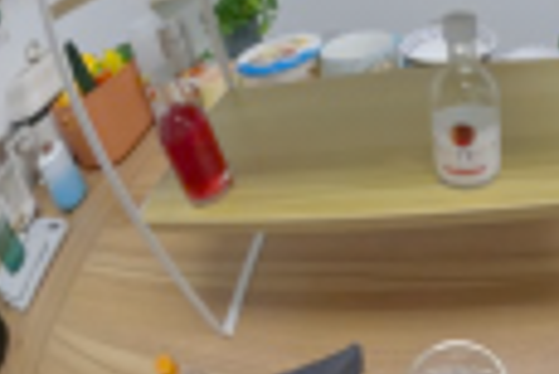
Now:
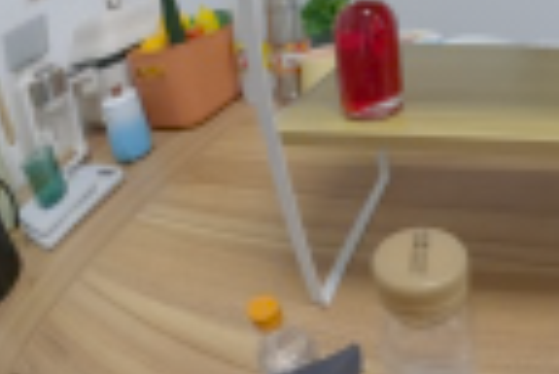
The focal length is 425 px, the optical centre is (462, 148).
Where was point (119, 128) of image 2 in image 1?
[56, 182]
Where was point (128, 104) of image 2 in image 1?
[59, 158]
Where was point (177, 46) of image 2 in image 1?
[89, 94]
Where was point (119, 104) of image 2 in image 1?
[51, 160]
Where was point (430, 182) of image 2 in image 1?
hidden
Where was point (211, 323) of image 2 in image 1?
[151, 360]
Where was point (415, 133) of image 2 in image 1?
[237, 218]
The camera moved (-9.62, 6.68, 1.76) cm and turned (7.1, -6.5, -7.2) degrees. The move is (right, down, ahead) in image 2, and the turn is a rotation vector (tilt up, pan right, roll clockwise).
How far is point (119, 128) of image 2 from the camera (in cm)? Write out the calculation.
Same point in image 1: (56, 182)
Lens distortion: too large to triangulate
Depth ≈ 49.7 cm
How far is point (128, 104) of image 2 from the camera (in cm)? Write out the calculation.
Same point in image 1: (59, 158)
Lens distortion: too large to triangulate
Depth ≈ 50.5 cm
